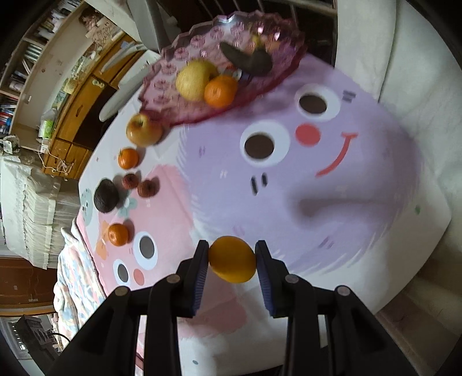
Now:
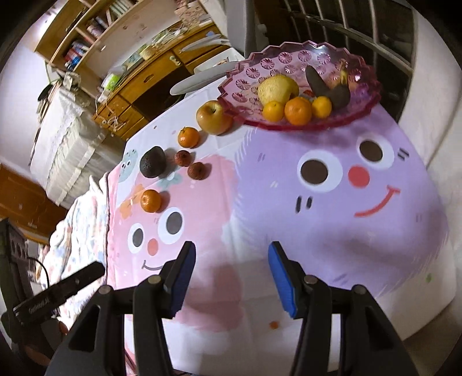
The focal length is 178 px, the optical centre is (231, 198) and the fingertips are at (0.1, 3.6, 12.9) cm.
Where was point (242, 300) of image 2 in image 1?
[238, 296]
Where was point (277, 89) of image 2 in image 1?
[192, 76]
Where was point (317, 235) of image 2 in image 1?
[284, 209]
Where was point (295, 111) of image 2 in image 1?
[214, 94]
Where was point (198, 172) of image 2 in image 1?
[147, 190]
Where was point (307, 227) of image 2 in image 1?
[271, 204]
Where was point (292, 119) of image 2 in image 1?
[215, 103]
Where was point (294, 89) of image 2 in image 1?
[212, 70]
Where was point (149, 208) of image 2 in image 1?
[119, 242]
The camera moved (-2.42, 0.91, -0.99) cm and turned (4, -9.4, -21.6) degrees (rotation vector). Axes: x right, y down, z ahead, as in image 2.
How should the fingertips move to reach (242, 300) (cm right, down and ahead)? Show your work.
Match in image 1: (238, 296)
Lens distortion: too large to triangulate
Depth by eye ≈ 21.2 cm
Right of the camera ≈ 1.5 cm
Down from the camera ≈ 13.8 cm
Offset = (right, down, depth) - fingertips = (1.5, 13.8, 21.2) - (0.1, 3.6, 12.9) = (1.4, 10.2, 8.3) cm
Would closing now pinch that exact spot? no
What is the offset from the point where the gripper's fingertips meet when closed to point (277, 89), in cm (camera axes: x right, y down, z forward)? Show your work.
Match in image 1: (192, 76)
Lens distortion: too large to triangulate
Depth by eye ≈ 22.4 cm
Right of the camera ≈ 6.9 cm
Down from the camera ≈ -16.5 cm
Offset = (right, down, depth) - fingertips = (6.9, -16.5, 22.4) - (0.1, 3.6, 12.9) = (6.8, -20.1, 9.5) cm
Would closing now pinch that exact spot? no
